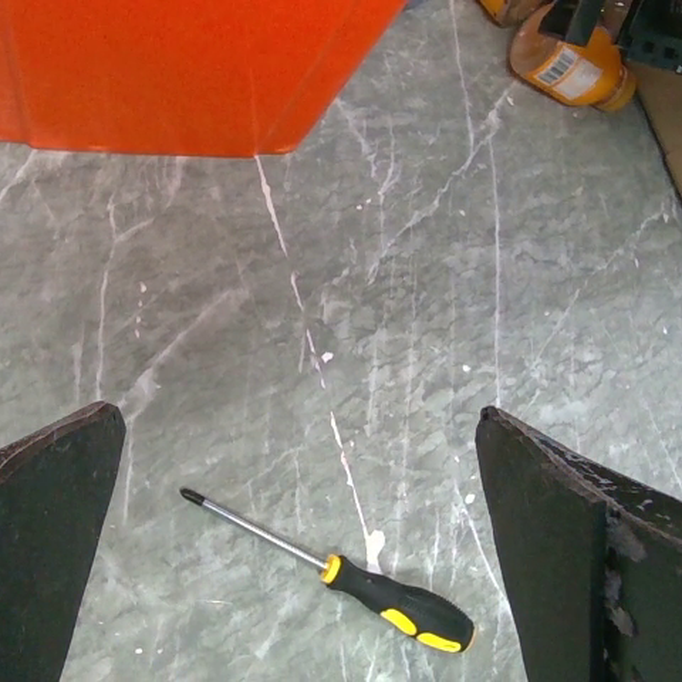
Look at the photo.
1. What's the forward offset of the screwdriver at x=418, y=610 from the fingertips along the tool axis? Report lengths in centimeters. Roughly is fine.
3 cm
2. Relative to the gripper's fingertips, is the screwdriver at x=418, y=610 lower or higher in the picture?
lower
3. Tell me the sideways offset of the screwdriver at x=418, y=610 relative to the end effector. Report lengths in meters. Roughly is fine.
0.06 m to the right
